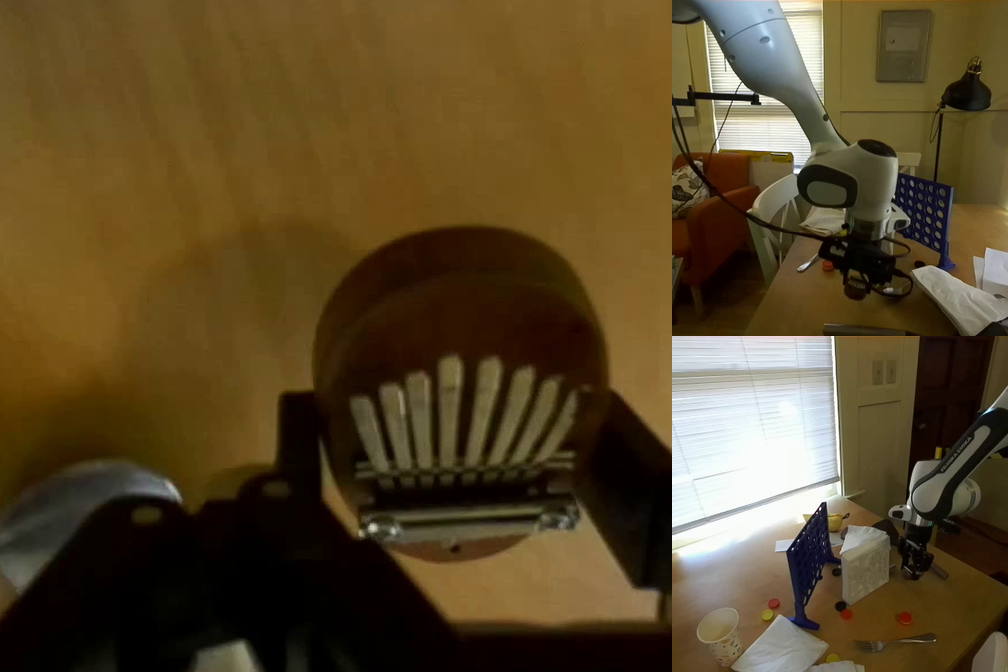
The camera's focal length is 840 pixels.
Question: From the brown kalimba @ (x=465, y=313), how far is the point at (x=514, y=406)? Reply in plain English.
Answer: Close to 1.9 cm.

Question: From the point at (x=231, y=53), how far is the point at (x=253, y=113)? Reply in plain English.
Answer: Close to 1.2 cm.

Question: From the point at (x=135, y=330), how far is the point at (x=569, y=250)? Reply in plain English.
Answer: Close to 9.6 cm.

Question: From the point at (x=175, y=219), how far is the point at (x=511, y=559)? Reply in plain English.
Answer: Close to 13.5 cm.

Question: The point at (x=511, y=559): less than 30 cm from camera? (Y/N)
Answer: Y

